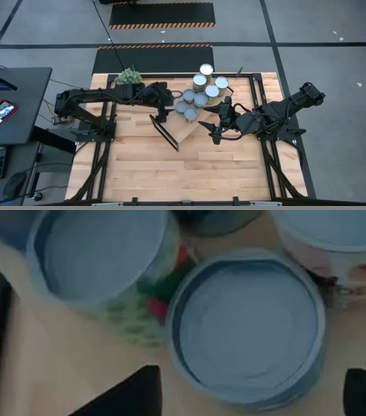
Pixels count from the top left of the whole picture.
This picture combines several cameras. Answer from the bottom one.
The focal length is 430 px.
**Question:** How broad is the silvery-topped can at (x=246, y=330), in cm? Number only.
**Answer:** 6.2

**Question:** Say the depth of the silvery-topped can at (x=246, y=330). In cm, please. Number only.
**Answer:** 16.8

